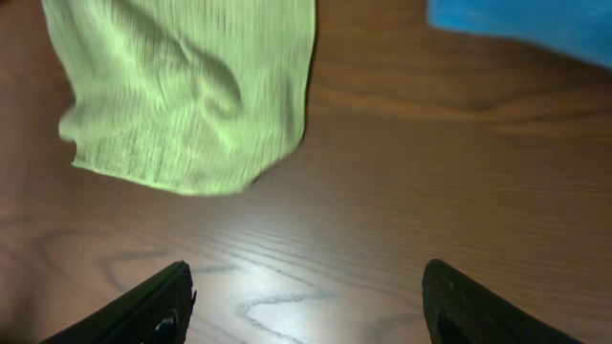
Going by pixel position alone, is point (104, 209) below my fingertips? No.
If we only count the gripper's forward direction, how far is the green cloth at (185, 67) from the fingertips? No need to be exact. 30 centimetres.
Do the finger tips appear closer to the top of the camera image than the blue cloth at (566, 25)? No.
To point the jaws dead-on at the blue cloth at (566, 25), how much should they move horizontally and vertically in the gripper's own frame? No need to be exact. Right by 19 centimetres / up by 7 centimetres.
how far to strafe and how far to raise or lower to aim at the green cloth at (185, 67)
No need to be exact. Left by 14 centimetres / up by 3 centimetres.
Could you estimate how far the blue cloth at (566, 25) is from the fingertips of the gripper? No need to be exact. 27 centimetres.
